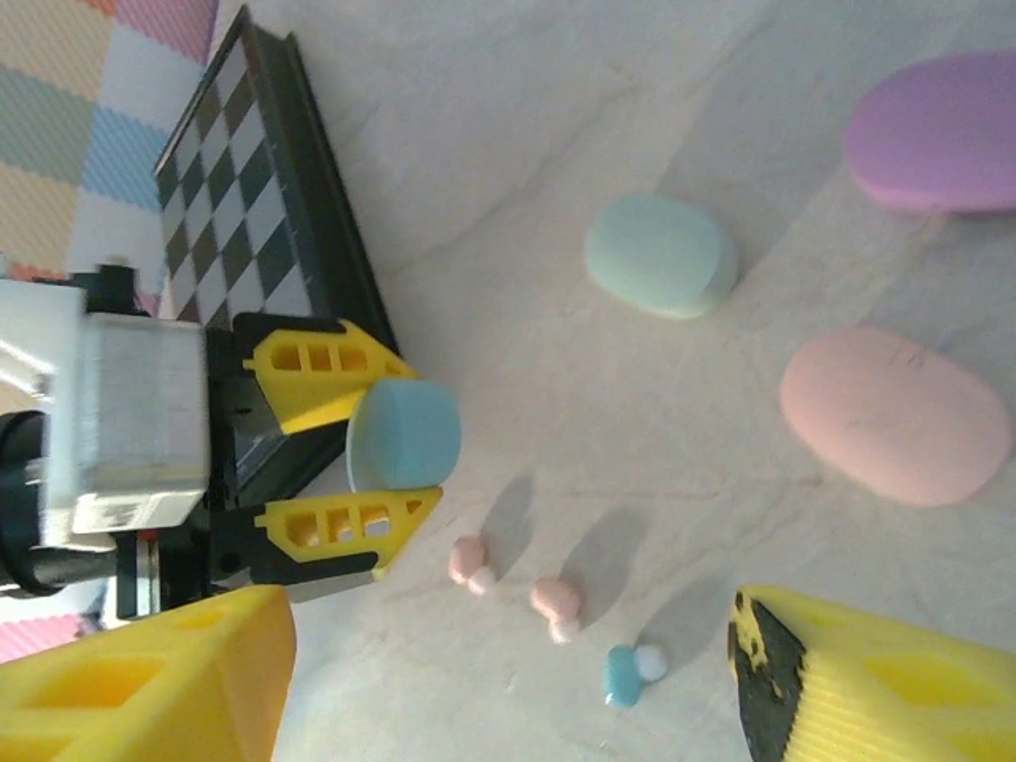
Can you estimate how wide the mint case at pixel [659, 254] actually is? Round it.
4 centimeters.
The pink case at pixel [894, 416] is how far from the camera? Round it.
17 centimeters.
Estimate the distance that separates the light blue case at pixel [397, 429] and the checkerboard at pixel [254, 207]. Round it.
28 centimeters.
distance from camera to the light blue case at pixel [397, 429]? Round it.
21 centimeters.
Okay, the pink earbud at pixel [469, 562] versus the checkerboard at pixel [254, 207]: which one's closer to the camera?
The pink earbud.
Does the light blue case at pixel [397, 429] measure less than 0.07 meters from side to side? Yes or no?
Yes.
